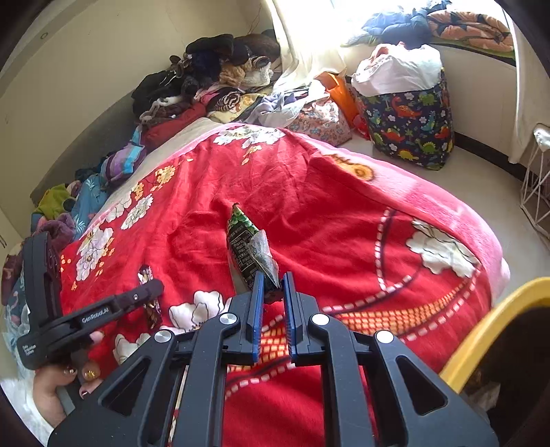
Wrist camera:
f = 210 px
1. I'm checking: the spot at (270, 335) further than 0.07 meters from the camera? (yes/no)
Yes.
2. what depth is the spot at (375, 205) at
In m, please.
0.190 meters.
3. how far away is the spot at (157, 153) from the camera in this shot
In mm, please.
1051 millimeters.
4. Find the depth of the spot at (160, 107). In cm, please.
122.8 centimeters.
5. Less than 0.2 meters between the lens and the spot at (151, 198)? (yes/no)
No.
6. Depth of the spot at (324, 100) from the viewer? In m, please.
1.147 meters.
